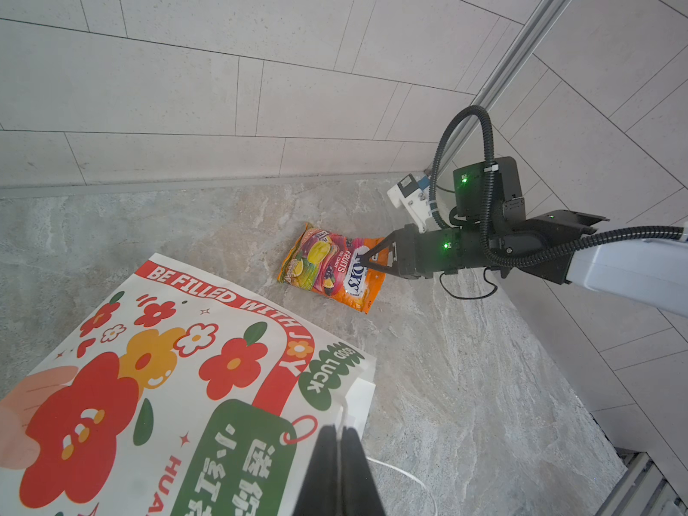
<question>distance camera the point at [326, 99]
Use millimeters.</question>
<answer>535 millimeters</answer>
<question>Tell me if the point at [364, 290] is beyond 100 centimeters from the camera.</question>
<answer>no</answer>
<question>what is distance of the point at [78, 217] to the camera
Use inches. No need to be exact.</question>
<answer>16 inches</answer>
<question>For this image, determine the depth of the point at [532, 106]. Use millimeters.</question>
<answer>627 millimeters</answer>
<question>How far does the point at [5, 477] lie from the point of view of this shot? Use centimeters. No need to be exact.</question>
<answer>15 centimeters</answer>
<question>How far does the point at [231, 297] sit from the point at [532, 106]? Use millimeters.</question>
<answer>700 millimeters</answer>
